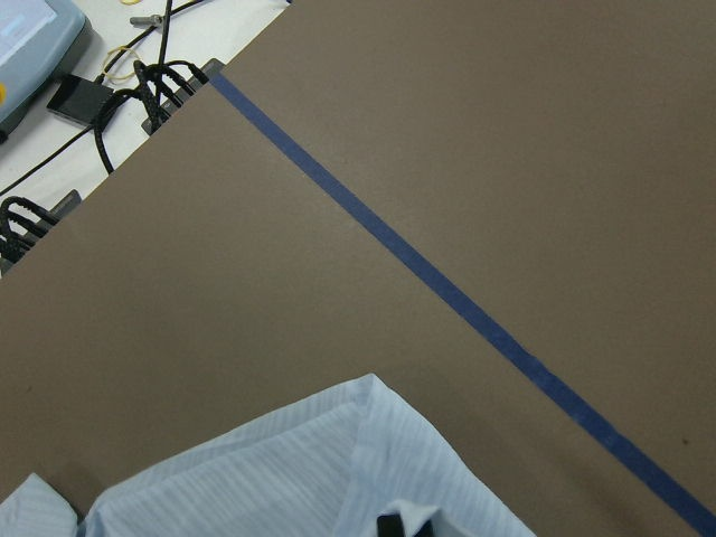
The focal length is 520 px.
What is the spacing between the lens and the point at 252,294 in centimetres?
29.8

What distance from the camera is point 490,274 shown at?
27.0 cm

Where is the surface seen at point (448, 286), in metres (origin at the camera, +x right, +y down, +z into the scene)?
(0.047, 0.011, 0.274)

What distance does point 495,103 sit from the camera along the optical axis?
0.994ft

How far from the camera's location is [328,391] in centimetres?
26.7

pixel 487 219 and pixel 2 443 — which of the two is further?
pixel 2 443

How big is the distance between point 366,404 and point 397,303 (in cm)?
5.6

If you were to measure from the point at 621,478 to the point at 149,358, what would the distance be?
0.251m

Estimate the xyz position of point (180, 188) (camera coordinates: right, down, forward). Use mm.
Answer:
(-115, -51, 334)

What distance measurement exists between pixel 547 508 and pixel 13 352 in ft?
1.040

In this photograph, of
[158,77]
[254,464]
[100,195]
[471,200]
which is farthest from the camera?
[158,77]

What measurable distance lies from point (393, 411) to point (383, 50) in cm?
22.6

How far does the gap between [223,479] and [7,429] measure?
144 mm

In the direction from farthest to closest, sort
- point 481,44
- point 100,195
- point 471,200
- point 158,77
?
point 158,77 > point 100,195 > point 481,44 > point 471,200

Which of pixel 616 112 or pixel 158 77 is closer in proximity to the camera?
pixel 616 112

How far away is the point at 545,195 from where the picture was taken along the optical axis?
0.278 m

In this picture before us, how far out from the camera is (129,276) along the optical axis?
321mm

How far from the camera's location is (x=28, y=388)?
0.310 metres

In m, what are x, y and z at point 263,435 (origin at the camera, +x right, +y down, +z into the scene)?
(-0.050, 0.088, 0.268)

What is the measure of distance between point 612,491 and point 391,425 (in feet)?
0.330

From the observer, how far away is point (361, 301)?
28.1 centimetres

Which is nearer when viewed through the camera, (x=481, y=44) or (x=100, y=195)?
(x=481, y=44)

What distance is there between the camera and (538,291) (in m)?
0.262
